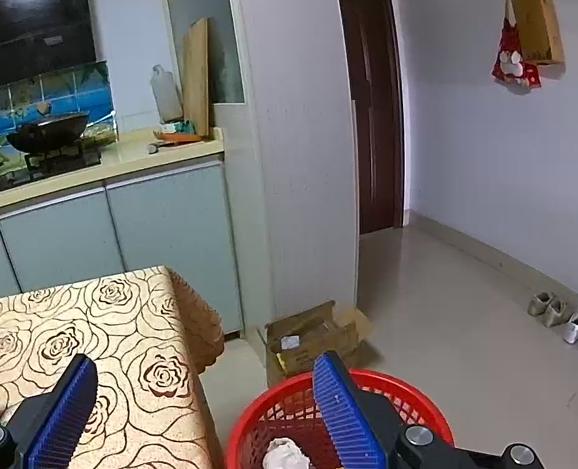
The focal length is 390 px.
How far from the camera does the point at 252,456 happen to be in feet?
1.088

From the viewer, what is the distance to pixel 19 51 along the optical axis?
1123 mm

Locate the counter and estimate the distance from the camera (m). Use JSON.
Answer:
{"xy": [115, 169], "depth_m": 1.067}

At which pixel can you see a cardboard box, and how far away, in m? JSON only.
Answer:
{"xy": [311, 335], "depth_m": 1.138}

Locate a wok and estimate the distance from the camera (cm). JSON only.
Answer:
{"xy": [50, 128], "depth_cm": 105.1}

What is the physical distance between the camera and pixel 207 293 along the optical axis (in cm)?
135.4

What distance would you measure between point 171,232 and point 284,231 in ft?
1.272

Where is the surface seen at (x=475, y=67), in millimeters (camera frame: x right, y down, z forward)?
(1024, -870, 1721)

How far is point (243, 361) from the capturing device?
4.517ft

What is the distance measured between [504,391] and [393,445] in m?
1.388

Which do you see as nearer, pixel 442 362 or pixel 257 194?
pixel 257 194

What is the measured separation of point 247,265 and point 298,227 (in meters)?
0.263

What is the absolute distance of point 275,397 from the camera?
0.365 metres

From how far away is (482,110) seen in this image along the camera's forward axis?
5.868 feet

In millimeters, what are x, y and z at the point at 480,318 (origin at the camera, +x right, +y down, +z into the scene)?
(867, 346, 1533)

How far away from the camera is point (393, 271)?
1.959 meters

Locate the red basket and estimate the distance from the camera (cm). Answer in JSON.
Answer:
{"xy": [252, 431], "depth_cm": 33.5}

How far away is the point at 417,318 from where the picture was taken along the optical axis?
5.178 ft

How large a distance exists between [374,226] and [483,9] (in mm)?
1506

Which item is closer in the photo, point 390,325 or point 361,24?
point 390,325

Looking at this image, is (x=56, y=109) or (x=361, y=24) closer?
(x=56, y=109)
